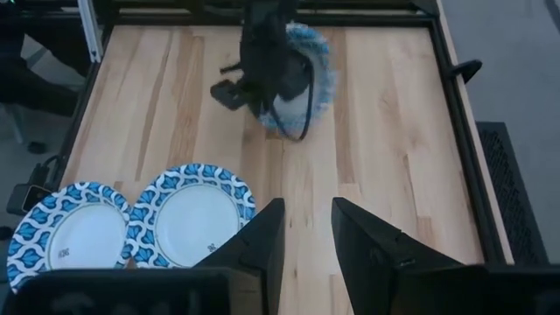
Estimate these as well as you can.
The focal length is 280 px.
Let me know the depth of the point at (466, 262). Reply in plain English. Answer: Estimated at 0.45 m.
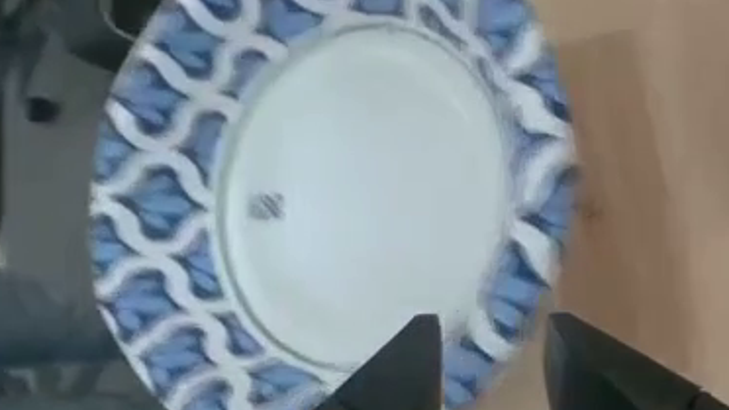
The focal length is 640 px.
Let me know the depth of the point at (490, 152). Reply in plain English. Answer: Estimated at 0.22 m.
